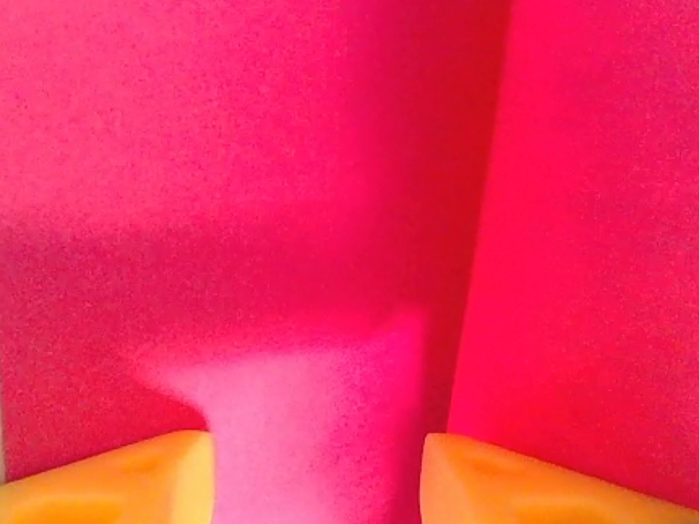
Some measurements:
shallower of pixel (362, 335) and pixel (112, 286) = pixel (112, 286)
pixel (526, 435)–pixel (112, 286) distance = 58mm
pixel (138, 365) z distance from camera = 76mm
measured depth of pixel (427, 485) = 90mm
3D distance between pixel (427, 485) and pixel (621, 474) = 25mm
